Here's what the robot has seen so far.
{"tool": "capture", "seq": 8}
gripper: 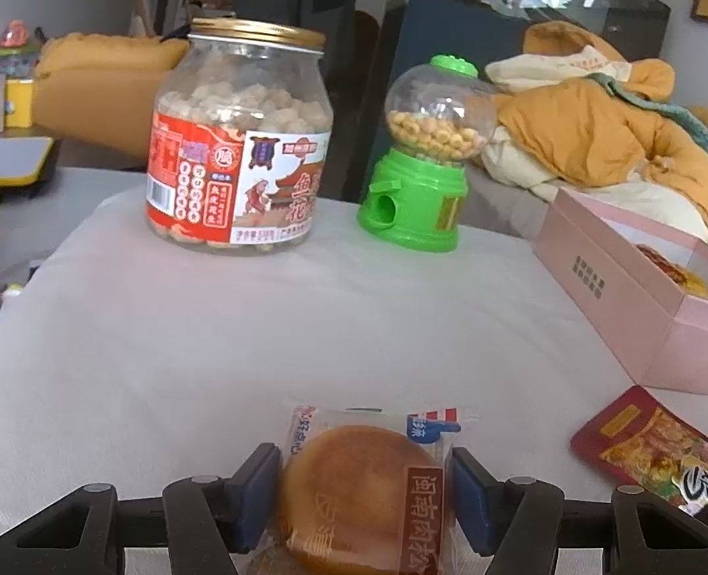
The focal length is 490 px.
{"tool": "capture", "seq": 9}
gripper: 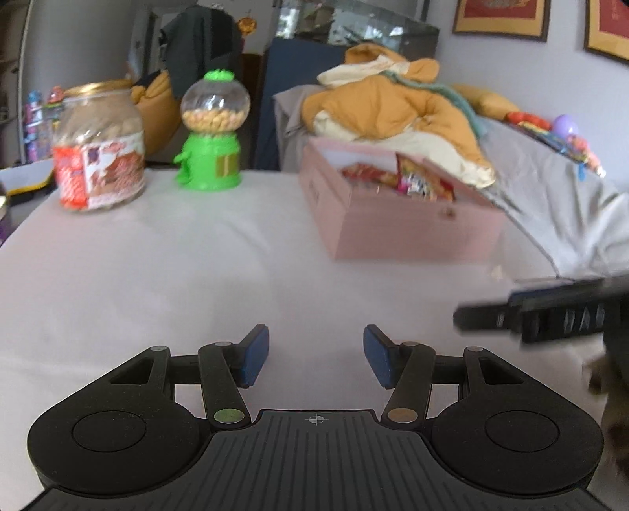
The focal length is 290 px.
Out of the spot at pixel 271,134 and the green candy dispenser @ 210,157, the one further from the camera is the spot at pixel 271,134.
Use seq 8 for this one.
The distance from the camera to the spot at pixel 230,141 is 266 millimeters.
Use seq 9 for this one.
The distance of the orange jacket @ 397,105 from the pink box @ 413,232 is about 836 millimeters.
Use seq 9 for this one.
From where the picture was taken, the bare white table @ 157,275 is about 203 millimeters away.
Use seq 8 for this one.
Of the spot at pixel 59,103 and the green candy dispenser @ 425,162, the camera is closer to the green candy dispenser @ 425,162.
